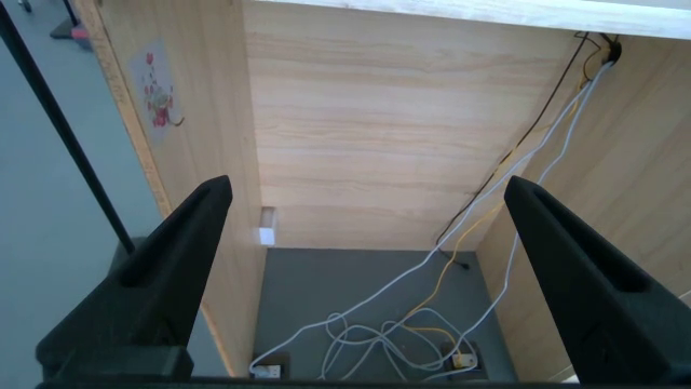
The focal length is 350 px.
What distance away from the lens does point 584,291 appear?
0.092 metres

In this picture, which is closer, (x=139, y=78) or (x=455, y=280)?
(x=139, y=78)

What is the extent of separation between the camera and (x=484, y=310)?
3.696ft

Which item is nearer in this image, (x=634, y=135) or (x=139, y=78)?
(x=139, y=78)

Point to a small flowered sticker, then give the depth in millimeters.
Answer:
(157,92), 300 millimeters

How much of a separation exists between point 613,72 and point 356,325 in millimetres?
849

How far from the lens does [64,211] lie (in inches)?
48.12

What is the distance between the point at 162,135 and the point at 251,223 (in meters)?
0.558

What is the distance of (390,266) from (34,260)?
3.543 ft

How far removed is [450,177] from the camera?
1.007 m

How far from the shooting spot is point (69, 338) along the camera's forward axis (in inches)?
2.77

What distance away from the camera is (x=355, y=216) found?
3.611 ft

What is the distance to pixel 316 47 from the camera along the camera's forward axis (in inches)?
28.62

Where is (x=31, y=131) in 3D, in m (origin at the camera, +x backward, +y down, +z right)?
(-1.432, -0.294, -1.211)

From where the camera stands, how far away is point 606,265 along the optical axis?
9.5 centimetres

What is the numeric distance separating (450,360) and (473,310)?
0.175 metres

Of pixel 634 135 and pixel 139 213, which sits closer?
pixel 634 135

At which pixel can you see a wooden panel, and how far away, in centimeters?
(377, 129), 87.6 centimeters

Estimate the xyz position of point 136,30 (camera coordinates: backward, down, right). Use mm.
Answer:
(-264, -126, -150)
